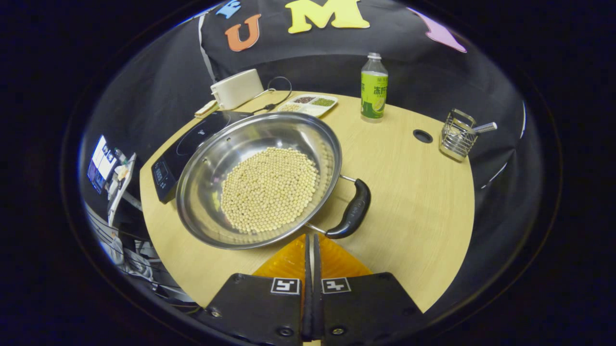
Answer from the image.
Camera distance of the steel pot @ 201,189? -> The camera is 9.0 inches from the steel pot @ 201,189.
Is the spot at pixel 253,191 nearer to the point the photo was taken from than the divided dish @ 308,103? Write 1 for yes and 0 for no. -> 1
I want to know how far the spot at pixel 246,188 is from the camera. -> Somewhere near 9.8 inches.
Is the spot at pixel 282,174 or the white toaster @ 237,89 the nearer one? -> Going with the spot at pixel 282,174.
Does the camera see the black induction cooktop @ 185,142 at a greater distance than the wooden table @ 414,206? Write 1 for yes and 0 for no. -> 1
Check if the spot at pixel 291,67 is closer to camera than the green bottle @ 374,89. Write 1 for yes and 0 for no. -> 0
